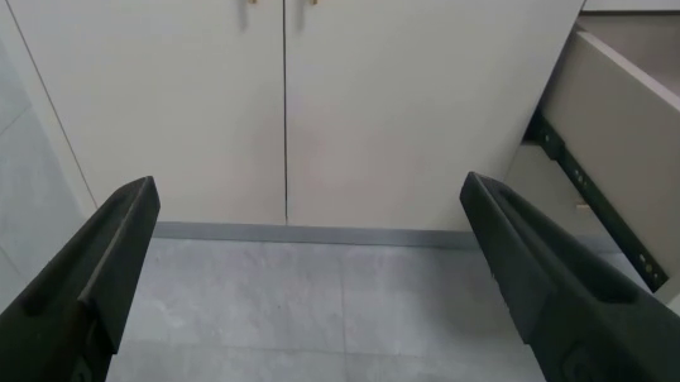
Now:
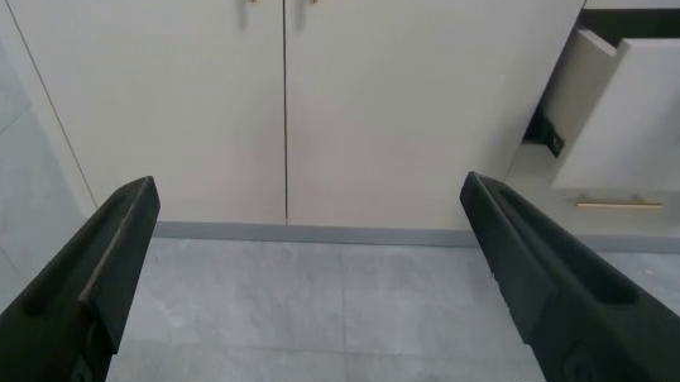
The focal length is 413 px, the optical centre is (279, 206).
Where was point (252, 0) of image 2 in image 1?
[252, 1]
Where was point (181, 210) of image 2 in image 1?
[181, 210]
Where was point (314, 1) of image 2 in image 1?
[314, 3]
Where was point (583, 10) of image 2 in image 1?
[582, 11]
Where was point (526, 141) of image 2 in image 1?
[525, 142]
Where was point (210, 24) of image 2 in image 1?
[210, 25]
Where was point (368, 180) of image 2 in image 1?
[368, 181]
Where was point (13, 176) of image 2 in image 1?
[13, 176]
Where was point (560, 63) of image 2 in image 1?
[559, 65]
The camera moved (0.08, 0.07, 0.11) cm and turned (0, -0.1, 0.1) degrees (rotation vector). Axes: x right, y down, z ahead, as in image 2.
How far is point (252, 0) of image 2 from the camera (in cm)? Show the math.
In image 1: (252, 1)
Lens distortion: small
Without the rotation = (252, 1) rotated by (0, 0.1, -0.1) degrees = (252, 1)
Disparity in y = 1 - 0 = 1 px, too small to triangulate
Depth by eye ≈ 55.7 cm
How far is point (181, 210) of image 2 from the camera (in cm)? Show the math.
In image 1: (181, 210)
Lens distortion: small
Without the rotation = (181, 210) rotated by (0, 0.1, -0.1) degrees = (182, 210)
Disparity in x = 182 - 181 = 1 px, too small to triangulate
Depth by eye ≈ 87.8 cm
